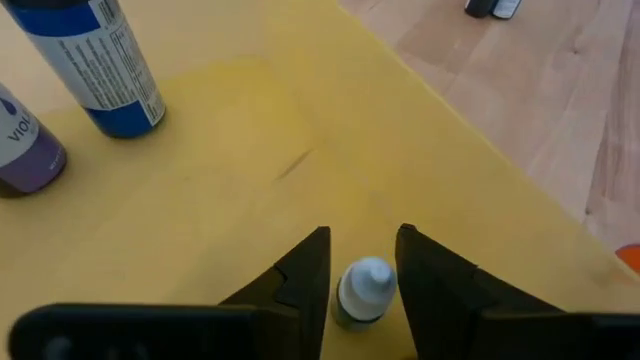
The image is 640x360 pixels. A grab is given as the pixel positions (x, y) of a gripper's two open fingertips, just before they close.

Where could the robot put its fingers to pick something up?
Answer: [[307, 312], [399, 293]]

